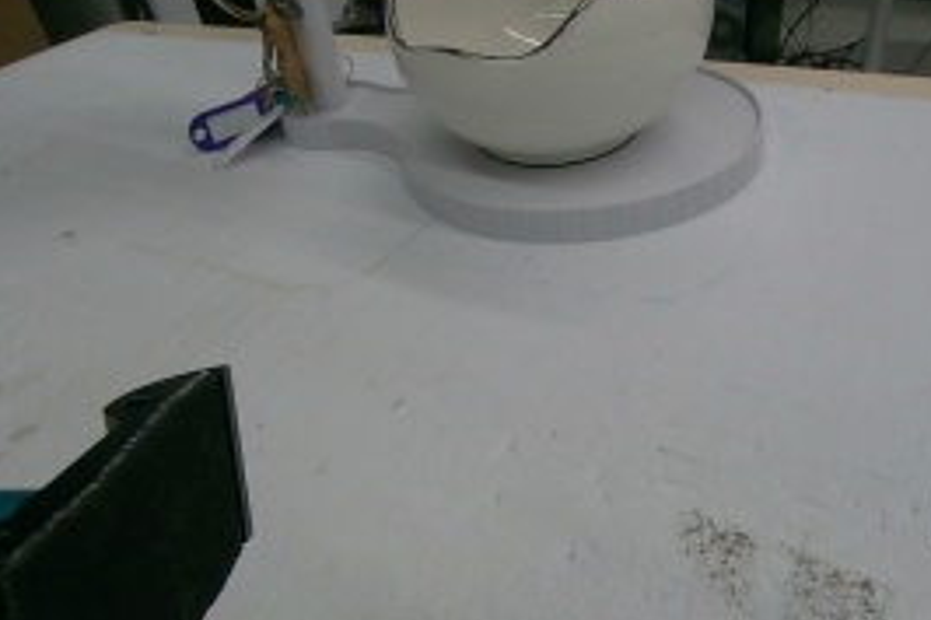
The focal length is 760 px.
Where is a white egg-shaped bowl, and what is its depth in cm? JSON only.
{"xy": [495, 33], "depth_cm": 35.6}
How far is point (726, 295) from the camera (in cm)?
26.5
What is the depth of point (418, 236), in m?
0.32
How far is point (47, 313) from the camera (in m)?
0.31
